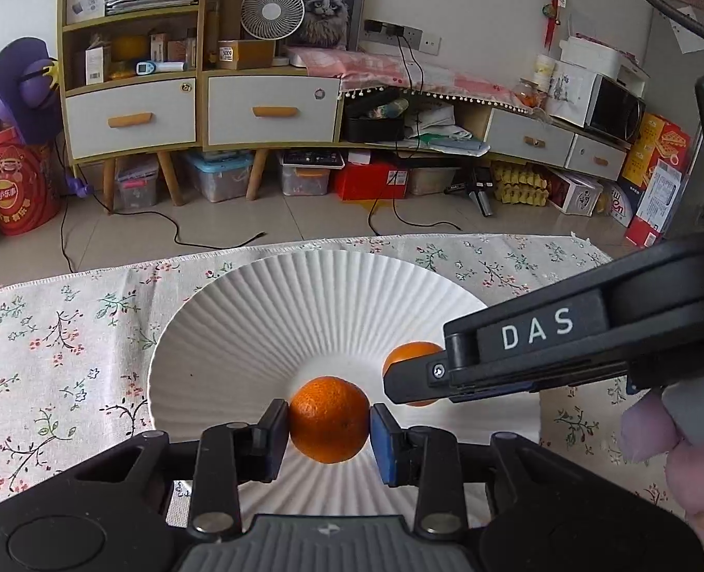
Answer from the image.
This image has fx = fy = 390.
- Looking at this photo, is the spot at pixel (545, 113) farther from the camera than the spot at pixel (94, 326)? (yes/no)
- Yes
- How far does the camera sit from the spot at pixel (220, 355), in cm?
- 20.6 cm
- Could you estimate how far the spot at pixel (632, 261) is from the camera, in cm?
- 6.5 cm
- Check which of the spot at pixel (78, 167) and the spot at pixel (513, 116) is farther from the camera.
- The spot at pixel (513, 116)
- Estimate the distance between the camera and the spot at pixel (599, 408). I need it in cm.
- 24.5 cm
